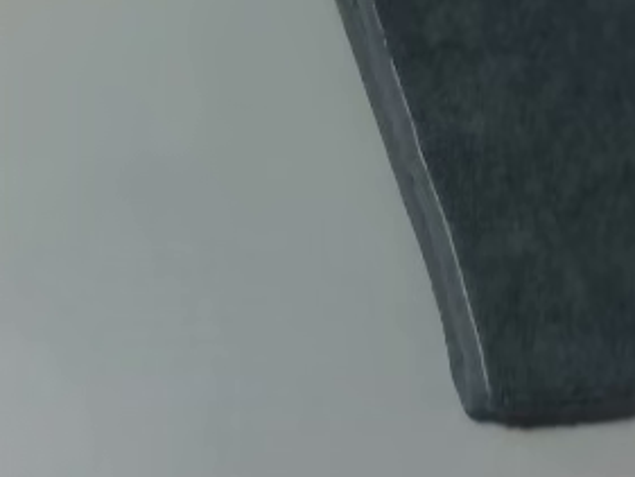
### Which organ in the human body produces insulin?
The pancreas produces insulin.

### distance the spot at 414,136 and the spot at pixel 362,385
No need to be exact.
7 cm

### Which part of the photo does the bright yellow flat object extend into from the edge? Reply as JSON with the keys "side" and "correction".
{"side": "right", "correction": "The flat object is not bright yellow; it is dark greenish-grey."}

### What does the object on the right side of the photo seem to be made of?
Possibly fabric or stone; it's unclear

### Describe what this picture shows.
A dark, flat object with a lighter grey edge and a rounded corner lies at the right on a plain pale grey surface.

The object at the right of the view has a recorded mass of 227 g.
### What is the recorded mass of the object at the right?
Its recorded mass is 227 g.

